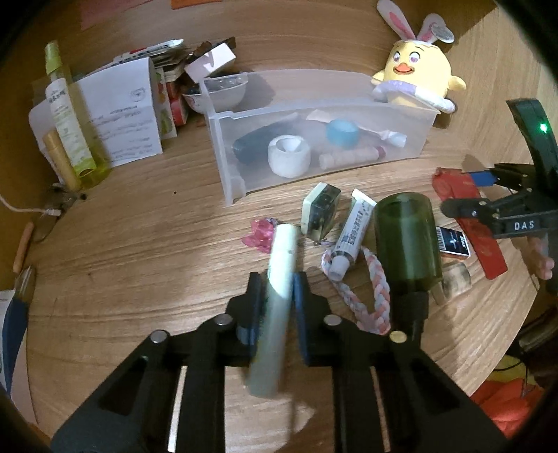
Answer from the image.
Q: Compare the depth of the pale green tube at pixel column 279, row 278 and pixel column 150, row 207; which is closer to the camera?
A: the pale green tube at pixel column 279, row 278
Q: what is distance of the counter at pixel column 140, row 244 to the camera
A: 149 mm
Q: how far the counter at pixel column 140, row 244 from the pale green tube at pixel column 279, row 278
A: 120 mm
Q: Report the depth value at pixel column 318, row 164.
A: 186 mm
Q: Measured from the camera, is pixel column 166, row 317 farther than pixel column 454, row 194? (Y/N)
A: N
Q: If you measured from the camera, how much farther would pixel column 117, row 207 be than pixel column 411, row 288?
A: 80 mm
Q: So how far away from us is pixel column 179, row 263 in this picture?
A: 140 mm
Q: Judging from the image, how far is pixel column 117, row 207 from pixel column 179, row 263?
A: 115 mm
